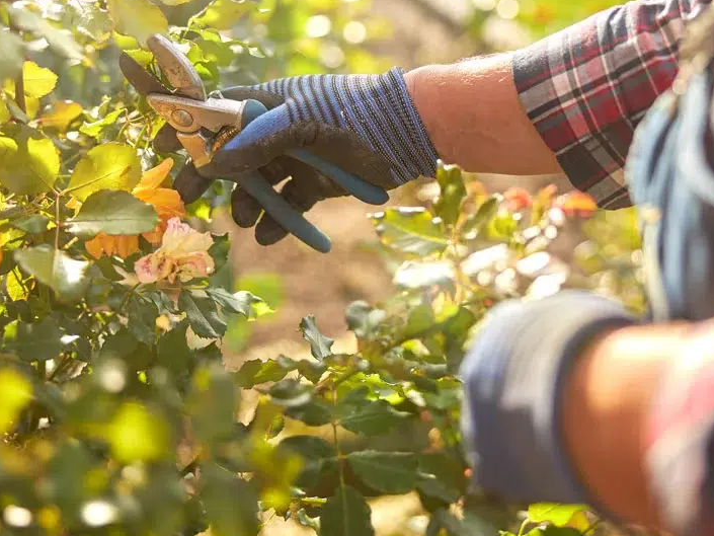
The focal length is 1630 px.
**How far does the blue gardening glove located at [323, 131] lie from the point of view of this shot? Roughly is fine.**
111 centimeters or so.

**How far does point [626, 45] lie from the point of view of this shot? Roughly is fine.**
106 centimeters or so.

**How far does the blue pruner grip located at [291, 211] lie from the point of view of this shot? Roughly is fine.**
113 centimeters or so.

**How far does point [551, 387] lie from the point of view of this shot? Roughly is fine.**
77 centimeters or so.

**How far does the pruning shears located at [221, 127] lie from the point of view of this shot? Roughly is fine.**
109 centimeters or so.

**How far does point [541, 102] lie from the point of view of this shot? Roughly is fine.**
110 centimeters or so.

